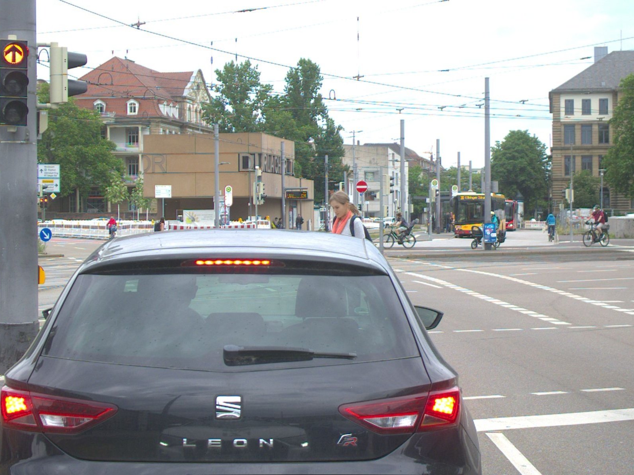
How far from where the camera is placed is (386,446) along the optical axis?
4.24m

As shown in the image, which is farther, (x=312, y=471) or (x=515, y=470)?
(x=515, y=470)

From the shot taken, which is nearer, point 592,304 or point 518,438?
point 518,438

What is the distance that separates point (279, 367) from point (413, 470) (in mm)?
544

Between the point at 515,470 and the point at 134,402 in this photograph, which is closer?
the point at 134,402

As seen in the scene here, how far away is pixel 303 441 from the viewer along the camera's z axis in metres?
4.15

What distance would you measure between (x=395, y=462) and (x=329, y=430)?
239 millimetres

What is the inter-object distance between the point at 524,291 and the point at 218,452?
81.0 ft

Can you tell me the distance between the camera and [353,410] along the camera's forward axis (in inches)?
167

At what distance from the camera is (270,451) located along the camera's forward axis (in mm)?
4199

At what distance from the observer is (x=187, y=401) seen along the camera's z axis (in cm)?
417

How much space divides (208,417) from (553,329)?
15.9 m

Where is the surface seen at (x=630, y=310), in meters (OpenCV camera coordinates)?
(5.46, 1.26, 23.69)

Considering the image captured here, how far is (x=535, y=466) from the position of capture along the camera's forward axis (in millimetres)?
8430

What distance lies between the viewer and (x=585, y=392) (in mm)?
12421

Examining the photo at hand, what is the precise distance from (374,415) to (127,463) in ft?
2.56

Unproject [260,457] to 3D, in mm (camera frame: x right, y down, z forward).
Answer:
(-174, 675, 4195)

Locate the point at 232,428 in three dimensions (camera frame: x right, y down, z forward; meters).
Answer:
(-0.26, 0.58, 4.17)

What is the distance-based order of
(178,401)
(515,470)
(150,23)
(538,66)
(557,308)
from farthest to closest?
(538,66) → (150,23) → (557,308) → (515,470) → (178,401)

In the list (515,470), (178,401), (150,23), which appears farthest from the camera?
(150,23)

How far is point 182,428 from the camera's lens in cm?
426

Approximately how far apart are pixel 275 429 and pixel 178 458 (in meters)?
0.31

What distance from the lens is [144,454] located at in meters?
4.14
